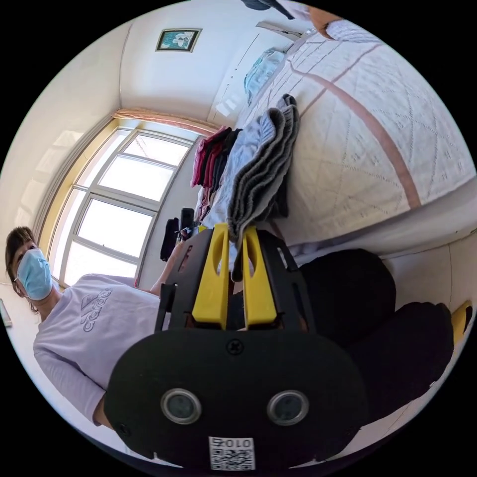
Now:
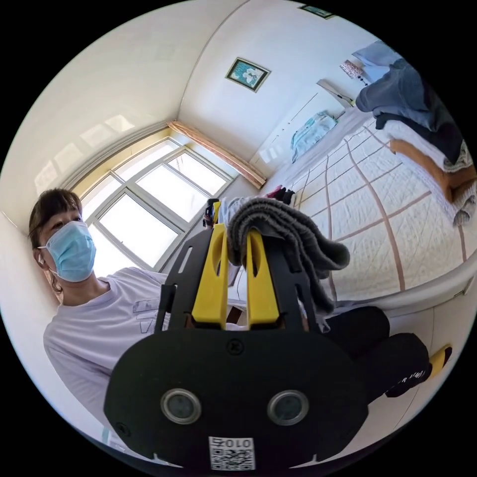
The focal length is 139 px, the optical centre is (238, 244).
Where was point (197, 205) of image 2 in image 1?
[163, 181]
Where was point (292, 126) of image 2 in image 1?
[241, 71]
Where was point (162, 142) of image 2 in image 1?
[113, 135]
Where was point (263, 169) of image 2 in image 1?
[223, 122]
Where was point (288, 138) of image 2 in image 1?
[241, 83]
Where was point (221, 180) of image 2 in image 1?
[182, 147]
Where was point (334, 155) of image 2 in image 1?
[279, 77]
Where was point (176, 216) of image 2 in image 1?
[146, 199]
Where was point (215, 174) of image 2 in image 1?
[174, 143]
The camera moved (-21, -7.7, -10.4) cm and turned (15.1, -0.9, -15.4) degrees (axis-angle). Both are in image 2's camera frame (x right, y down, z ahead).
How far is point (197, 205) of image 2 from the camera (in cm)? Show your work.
In image 1: (163, 181)
Lens distortion: too large to triangulate
Depth ≈ 212.6 cm
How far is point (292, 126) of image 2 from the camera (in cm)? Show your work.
In image 1: (241, 71)
Lens distortion: too large to triangulate
Depth ≈ 159.6 cm
